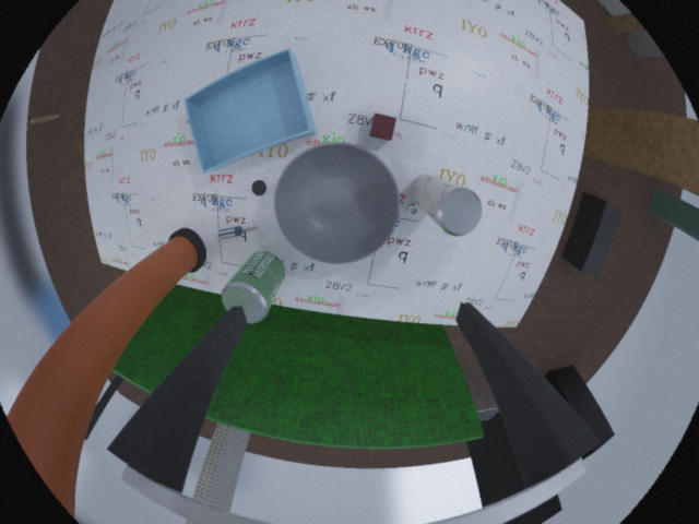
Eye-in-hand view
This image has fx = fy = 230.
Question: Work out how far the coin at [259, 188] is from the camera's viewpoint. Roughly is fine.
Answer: 34 cm

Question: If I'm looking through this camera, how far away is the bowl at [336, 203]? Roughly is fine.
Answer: 35 cm

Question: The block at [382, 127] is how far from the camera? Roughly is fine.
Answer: 27 cm

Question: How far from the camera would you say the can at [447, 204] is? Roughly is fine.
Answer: 21 cm

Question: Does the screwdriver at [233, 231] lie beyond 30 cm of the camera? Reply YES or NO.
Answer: YES

